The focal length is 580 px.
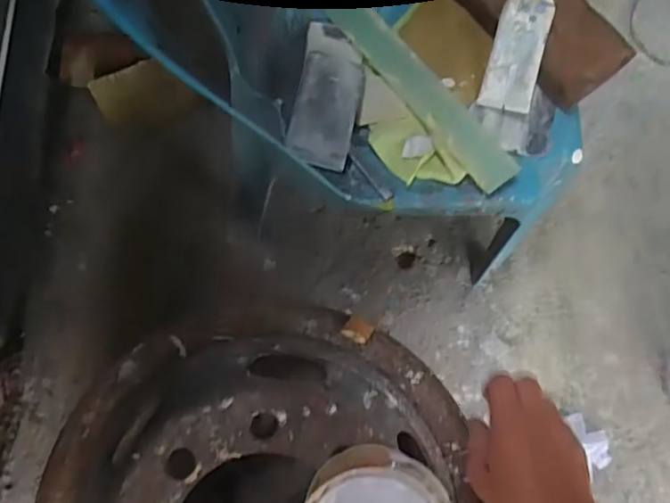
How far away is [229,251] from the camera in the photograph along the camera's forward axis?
1.000 meters

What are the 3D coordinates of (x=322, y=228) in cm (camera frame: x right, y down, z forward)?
(-2.3, -4.1, 103.5)

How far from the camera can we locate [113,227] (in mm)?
1029

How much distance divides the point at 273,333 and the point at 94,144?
497 millimetres

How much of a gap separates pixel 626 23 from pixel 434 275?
0.616 m

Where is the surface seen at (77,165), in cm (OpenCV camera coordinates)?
(-45.5, -15.2, 101.7)

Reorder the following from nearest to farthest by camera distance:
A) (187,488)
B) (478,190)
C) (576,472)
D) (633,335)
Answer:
1. (576,472)
2. (478,190)
3. (187,488)
4. (633,335)

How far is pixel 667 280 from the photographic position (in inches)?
39.46

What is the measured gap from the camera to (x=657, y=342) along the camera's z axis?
98.7 cm

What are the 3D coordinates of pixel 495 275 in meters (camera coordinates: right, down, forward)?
(0.283, 0.042, 1.014)

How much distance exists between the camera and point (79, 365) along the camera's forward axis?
0.994 m

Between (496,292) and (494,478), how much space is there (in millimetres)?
615

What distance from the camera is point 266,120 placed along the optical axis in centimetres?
66.3

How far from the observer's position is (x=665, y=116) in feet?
3.413

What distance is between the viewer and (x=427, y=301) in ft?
3.312

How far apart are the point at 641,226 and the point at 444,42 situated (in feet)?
1.910

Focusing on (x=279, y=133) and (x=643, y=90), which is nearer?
(x=279, y=133)

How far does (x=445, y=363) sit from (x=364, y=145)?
471 mm

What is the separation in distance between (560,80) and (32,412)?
3.066 ft

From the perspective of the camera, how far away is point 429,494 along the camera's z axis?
54.0 centimetres

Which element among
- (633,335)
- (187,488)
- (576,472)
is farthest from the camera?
(633,335)

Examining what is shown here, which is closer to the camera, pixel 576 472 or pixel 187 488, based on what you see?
pixel 576 472

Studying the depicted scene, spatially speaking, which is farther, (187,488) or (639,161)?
(639,161)
